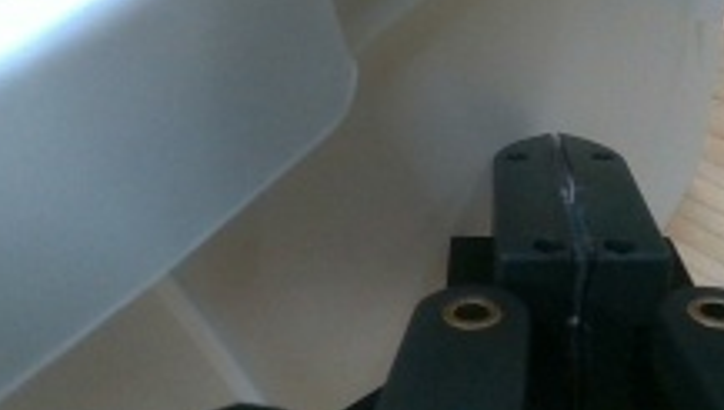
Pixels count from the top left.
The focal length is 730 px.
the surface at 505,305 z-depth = 7.0 centimeters
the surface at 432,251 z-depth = 9.5 centimeters
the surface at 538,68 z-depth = 9.1 centimeters
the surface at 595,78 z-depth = 10.7 centimeters
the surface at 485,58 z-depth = 8.3 centimeters
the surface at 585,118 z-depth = 11.3 centimeters
